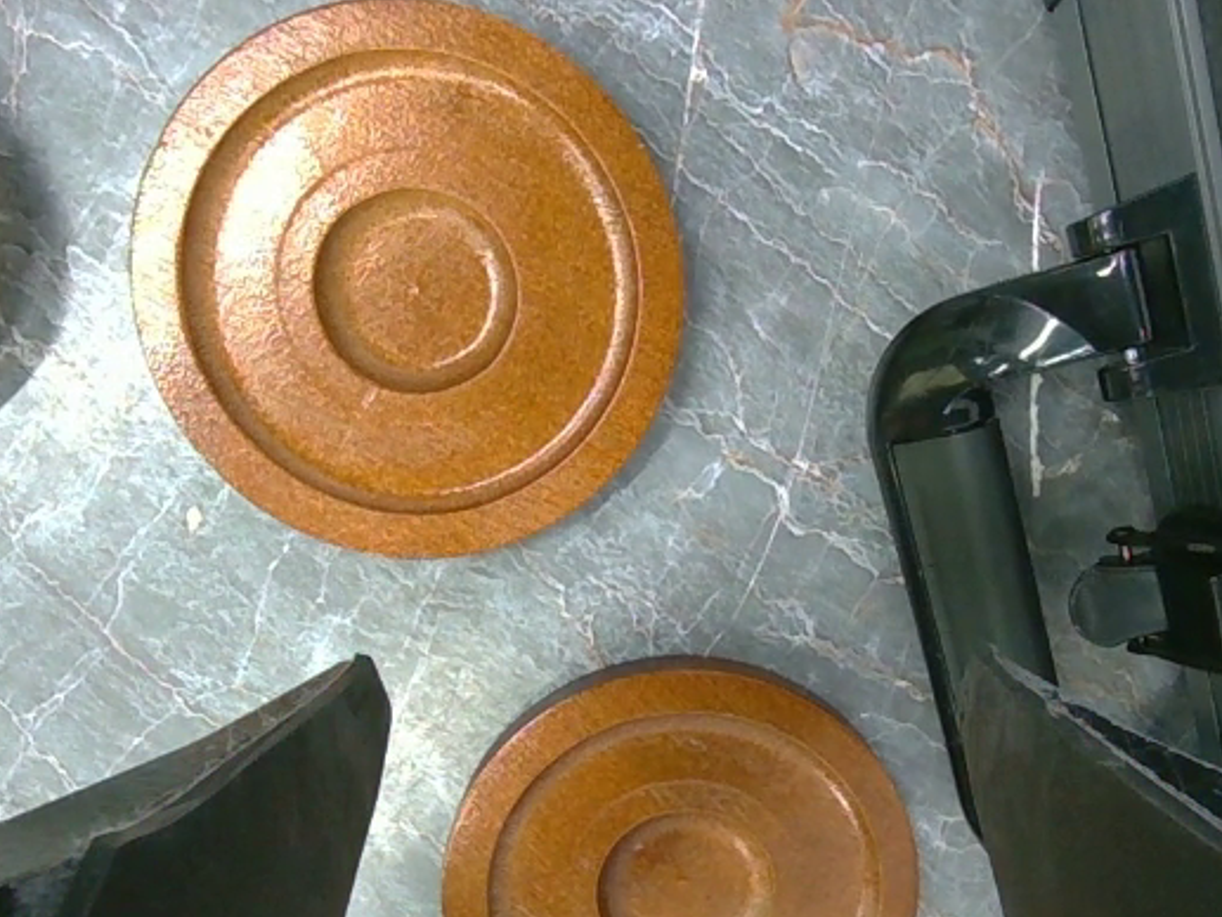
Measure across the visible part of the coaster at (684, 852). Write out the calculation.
True size ~ 10.8 cm
Edge pixels: (445, 883), (915, 883)
Size in pixels = 915 - 445 = 470 px
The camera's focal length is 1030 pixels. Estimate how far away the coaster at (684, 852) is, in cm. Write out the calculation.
Distance = focal length * true size / size in pixels = 1030 * 10.8 / 470 = 23.7 cm
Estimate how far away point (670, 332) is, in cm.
21.0
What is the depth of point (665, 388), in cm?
22.2
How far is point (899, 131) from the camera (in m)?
0.215
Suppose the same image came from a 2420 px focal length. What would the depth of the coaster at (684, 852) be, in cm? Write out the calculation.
Distance = focal length * true size / size in pixels = 2420 * 10.8 / 470 = 55.6 cm
